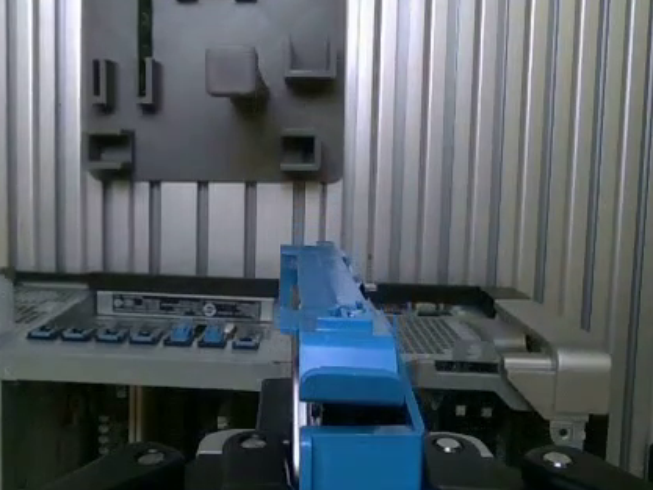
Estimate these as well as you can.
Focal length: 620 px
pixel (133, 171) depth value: 0.483 m
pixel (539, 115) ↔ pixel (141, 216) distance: 0.330 m
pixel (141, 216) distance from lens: 0.494 m
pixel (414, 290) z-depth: 0.493 m
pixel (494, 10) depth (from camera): 0.494 m
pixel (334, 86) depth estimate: 0.485 m
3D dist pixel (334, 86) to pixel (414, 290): 0.171 m
